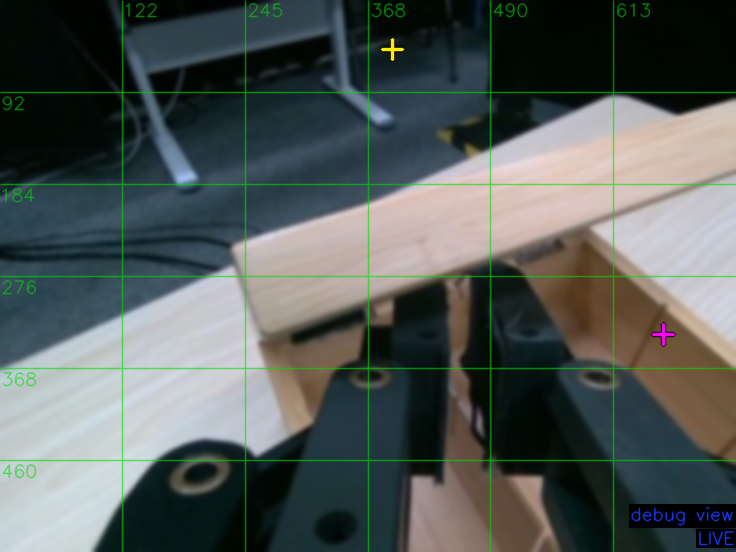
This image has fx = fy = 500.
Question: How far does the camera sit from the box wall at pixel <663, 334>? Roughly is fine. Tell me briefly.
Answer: Looks like 1 foot.

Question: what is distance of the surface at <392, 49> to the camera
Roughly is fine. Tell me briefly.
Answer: That's 8 feet.

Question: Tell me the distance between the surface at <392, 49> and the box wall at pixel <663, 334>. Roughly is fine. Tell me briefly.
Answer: Close to 9 feet.

